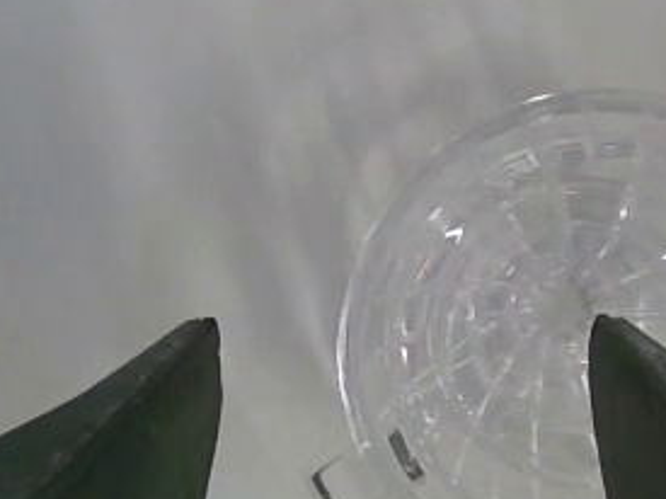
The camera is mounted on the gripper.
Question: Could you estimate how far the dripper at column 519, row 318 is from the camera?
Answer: 267 millimetres.

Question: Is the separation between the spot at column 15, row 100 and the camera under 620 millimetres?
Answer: Yep.

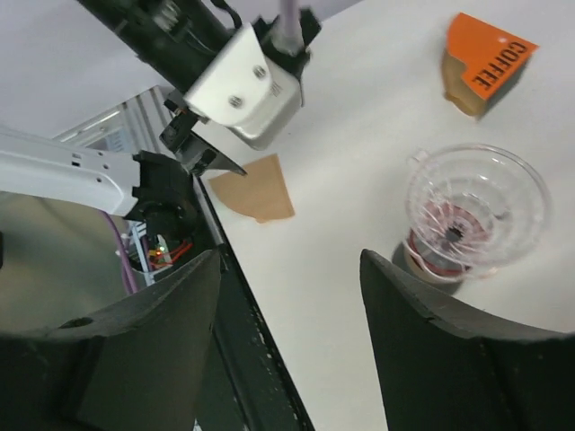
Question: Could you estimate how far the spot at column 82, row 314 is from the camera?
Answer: 519 millimetres.

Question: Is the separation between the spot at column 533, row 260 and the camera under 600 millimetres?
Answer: Yep.

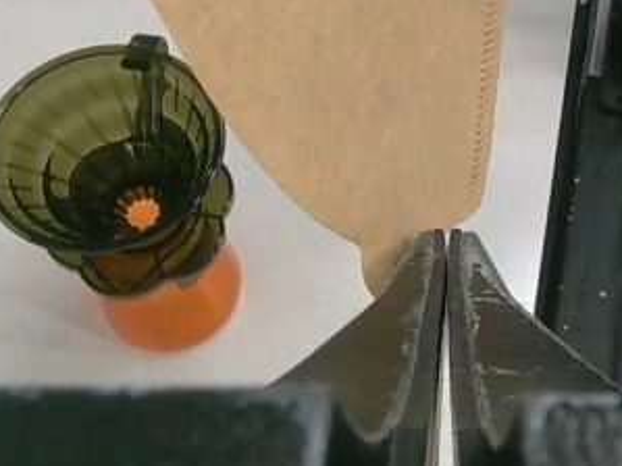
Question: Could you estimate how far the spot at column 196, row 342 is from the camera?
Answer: 551 millimetres.

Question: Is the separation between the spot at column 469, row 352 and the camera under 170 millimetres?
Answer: Yep.

